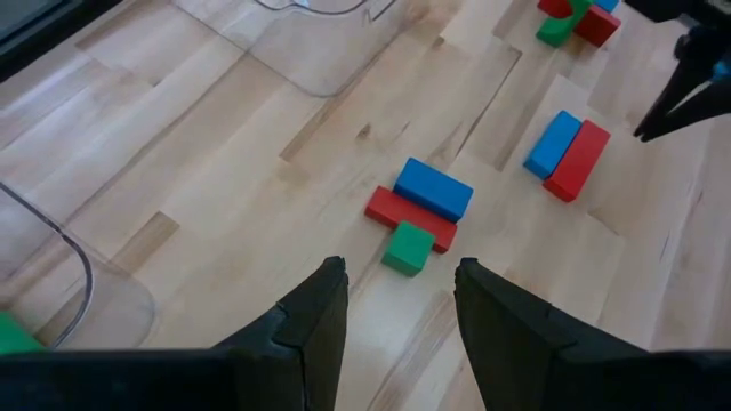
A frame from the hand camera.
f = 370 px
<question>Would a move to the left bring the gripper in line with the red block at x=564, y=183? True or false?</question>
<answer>false</answer>
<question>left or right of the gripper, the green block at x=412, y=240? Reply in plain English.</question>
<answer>Right, judging by the image.</answer>
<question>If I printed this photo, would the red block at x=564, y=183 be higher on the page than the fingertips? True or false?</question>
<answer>True.</answer>
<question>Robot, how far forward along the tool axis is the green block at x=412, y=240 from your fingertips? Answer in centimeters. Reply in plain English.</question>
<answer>Around 16.0cm forward.</answer>
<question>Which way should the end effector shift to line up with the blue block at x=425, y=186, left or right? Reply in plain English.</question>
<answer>right</answer>
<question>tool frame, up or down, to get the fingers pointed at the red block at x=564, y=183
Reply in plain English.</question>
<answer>Move down.</answer>
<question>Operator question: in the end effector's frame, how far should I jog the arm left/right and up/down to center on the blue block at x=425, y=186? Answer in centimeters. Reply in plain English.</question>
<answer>You'd move 3.5cm right and 3.0cm down.</answer>
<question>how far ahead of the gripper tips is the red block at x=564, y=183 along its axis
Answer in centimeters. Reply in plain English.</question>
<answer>It's 22.9cm.</answer>
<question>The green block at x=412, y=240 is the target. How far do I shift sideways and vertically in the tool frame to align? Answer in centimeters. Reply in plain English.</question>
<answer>You'd move 2.3cm right and 6.3cm down.</answer>
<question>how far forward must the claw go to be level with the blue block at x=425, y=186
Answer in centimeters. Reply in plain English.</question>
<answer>About 19.1cm.</answer>
